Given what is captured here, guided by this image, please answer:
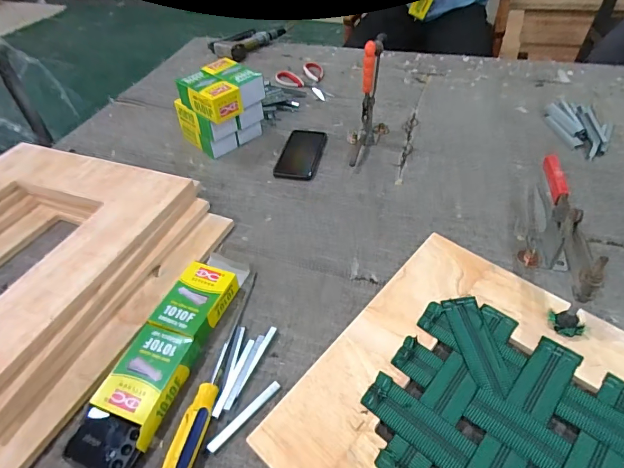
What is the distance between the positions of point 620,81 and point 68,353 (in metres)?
1.25

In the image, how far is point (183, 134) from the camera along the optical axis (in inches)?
35.40

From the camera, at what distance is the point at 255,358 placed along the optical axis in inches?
20.80

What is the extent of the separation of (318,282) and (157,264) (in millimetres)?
247

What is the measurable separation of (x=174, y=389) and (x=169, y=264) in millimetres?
209

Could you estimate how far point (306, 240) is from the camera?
67.0 cm

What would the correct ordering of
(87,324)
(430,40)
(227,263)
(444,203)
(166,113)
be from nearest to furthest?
(87,324), (227,263), (444,203), (166,113), (430,40)

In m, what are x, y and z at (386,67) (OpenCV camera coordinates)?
(0.200, -0.447, 1.104)

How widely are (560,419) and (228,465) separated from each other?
365mm

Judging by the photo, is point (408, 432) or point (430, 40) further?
point (430, 40)

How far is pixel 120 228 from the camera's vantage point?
632 mm

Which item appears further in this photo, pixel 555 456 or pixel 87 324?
pixel 87 324

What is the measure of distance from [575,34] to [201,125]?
5.162ft

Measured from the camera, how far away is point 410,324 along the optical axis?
53.7 cm

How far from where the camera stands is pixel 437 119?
3.007 feet

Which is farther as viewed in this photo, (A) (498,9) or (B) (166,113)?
(A) (498,9)

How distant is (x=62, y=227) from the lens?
0.73 meters

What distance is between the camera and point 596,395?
1.513ft

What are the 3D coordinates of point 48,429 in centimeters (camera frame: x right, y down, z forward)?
(-30.3, 22.4, 47.3)

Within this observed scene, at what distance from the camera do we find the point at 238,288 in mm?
610

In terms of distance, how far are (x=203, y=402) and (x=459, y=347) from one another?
1.034ft

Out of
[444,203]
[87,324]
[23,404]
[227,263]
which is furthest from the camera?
[444,203]

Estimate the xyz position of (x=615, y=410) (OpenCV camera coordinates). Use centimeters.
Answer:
(33.1, 19.2, 44.9)
